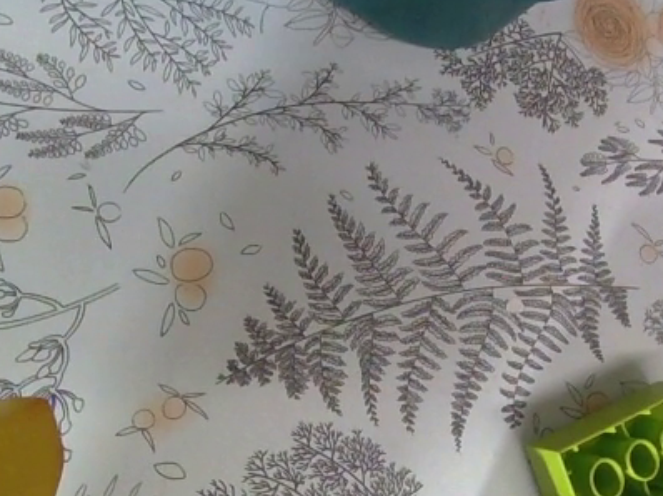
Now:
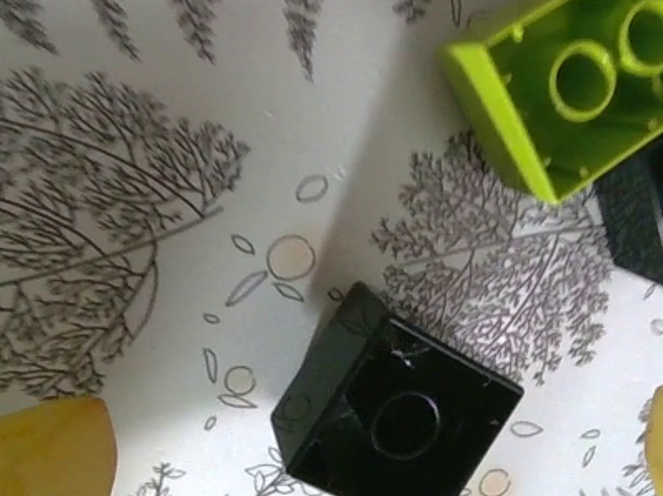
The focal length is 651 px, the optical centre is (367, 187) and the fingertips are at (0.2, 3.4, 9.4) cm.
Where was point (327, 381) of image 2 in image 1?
out of view
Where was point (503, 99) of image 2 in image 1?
[567, 483]
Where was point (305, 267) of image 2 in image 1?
out of view
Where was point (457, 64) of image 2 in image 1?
[541, 459]
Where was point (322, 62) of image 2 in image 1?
[466, 443]
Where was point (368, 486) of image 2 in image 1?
out of view
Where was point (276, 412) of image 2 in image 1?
out of view
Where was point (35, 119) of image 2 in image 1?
[323, 449]
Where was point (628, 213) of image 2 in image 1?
out of view
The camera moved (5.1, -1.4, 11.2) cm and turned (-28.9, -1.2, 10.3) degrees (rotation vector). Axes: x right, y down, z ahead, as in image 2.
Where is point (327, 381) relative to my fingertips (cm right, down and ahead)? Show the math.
In image 1: out of view, so can't triangulate
Depth ≈ 10.9 cm
Right of the camera = (x - centre x) × depth / focal length = (327 - 367) × 10.9 / 651 = -0.7 cm
Down from the camera = (y - centre y) × depth / focal length = (381 - 187) × 10.9 / 651 = 3.2 cm
From the fingertips = (right, down, depth) - fingertips = (-0.7, 3.2, 10.9) - (0.2, 3.4, 9.4) = (-0.9, -0.2, 1.5) cm
Between the fingers? maybe
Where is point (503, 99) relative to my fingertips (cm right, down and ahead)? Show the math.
In image 1: (567, 483)
Lens distortion: small
Corrected for the turn = (567, 483) rotated by (28.9, 1.2, -10.3) degrees = (584, 101)
Shift in x = 584 - 503 = 81 px
Pixels from centre = 584 - 367 = 217 px
Depth = (focal length × move right - pixels from centre × move ahead) / shift = (651 × 5.1 - 217 × 11.2) / 81 = (3320.1 - 2430.4) / 81 = 889.7 / 81 = 11.0 cm
Right of the camera = (x - centre x) × depth / focal length = (503 - 367) × 11.0 / 651 = 2.3 cm
Down from the camera = (y - centre y) × depth / focal length = (99 - 187) × 11.0 / 651 = -1.5 cm
From the fingertips = (right, down, depth) - fingertips = (2.3, -1.5, 11.0) - (0.2, 3.4, 9.4) = (2.1, -4.9, 1.6) cm
Between the fingers? no
